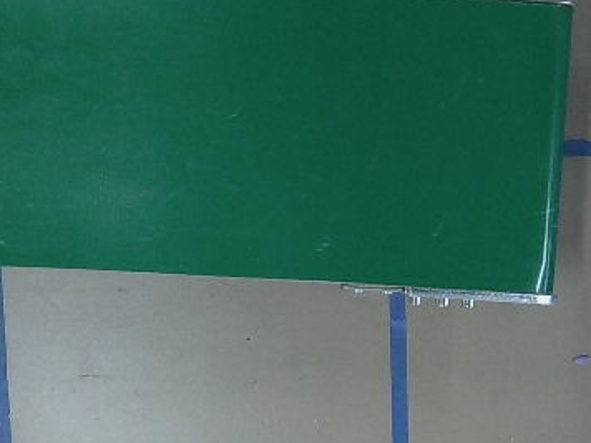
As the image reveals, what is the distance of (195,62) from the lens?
1.341 ft

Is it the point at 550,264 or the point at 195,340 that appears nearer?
the point at 550,264

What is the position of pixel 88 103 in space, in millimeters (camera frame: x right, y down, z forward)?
(-106, -60, 410)

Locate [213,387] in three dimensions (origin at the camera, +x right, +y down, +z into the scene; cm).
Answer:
(-5.2, 10.5, 48.3)

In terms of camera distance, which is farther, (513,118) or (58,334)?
(58,334)

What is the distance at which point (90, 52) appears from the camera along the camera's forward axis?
16.16 inches

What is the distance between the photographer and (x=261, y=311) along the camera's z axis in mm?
482

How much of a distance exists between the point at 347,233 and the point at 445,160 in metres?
0.065

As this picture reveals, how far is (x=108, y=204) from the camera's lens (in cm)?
40.8

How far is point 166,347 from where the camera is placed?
483 millimetres

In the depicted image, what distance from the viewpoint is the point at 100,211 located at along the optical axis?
408mm

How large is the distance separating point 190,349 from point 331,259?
13.1 centimetres

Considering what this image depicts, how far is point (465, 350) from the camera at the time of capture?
0.478 m

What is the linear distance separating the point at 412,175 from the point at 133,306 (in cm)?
19.7

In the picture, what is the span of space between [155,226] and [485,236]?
0.570 ft

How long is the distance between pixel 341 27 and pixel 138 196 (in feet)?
0.450

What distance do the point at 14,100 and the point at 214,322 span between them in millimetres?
172

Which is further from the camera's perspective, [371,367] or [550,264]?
[371,367]

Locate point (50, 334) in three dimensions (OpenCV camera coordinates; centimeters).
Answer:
(-15.2, 7.1, 48.5)

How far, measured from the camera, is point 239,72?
408mm

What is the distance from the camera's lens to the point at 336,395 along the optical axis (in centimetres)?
48.0
